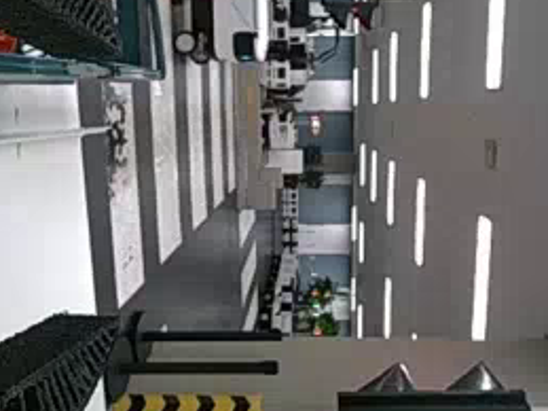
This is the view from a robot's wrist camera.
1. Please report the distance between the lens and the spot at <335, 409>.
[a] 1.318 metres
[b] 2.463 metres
b
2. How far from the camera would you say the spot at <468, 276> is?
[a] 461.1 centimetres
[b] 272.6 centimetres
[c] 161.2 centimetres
a
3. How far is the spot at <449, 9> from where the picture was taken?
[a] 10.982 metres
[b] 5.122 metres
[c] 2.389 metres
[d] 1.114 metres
b
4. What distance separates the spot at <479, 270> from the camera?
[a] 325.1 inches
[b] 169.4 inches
b
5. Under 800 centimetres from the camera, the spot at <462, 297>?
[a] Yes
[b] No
a
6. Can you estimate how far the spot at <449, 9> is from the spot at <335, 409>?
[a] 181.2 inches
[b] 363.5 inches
a
